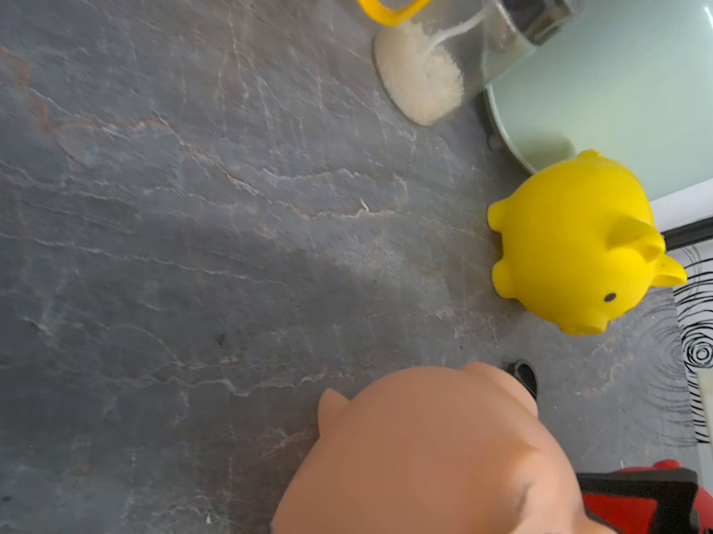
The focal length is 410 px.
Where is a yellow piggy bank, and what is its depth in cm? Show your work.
Position in the image: (579, 266)
Edge pixels: (531, 177), (616, 317)
Span in pixels = √((616 - 531)² + (317 - 177)²) = 164 px
True span ≈ 10.8 cm
Distance = focal length · true span / span in pixels = 410 · 10.8 / 164 = 27.0 cm
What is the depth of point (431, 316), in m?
0.257
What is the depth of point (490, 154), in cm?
34.8
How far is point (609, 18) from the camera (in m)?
0.262
